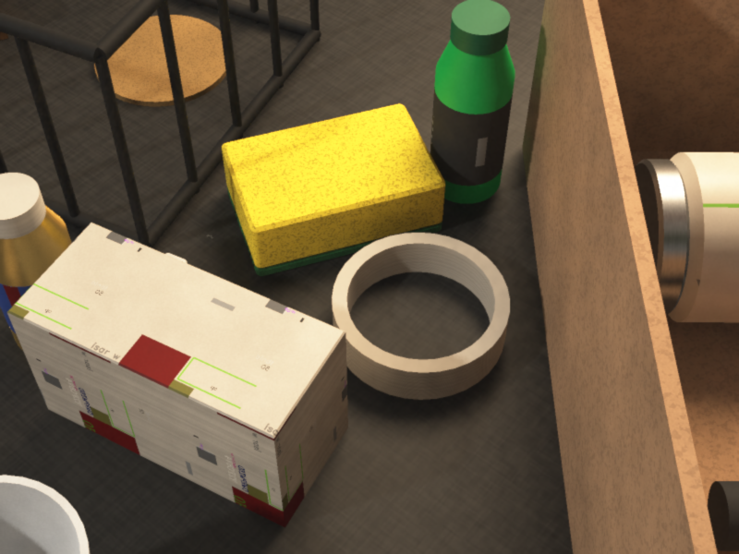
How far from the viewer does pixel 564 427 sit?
508 millimetres

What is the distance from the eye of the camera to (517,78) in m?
0.696

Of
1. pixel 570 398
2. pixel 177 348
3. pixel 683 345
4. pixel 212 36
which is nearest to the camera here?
pixel 177 348

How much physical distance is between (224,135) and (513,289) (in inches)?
7.90

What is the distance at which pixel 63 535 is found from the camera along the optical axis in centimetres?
41.6

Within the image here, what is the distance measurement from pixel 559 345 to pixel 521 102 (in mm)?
213

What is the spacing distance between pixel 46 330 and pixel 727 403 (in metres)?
0.329

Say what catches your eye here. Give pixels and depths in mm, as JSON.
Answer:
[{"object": "coaster", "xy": [149, 66], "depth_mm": 696}]

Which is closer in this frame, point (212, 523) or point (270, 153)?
point (212, 523)

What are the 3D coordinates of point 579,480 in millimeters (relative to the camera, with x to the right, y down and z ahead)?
(93, 90, 472)

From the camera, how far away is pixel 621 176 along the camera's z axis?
400 mm

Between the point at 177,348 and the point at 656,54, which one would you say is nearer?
the point at 177,348

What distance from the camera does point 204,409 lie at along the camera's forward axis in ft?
1.457

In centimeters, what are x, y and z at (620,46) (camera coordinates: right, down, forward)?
(13.8, -12.6, 58.7)

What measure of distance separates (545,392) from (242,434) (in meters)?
0.172

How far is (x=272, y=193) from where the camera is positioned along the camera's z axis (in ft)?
1.888

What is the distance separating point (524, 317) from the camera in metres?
0.572

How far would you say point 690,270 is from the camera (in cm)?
51.1
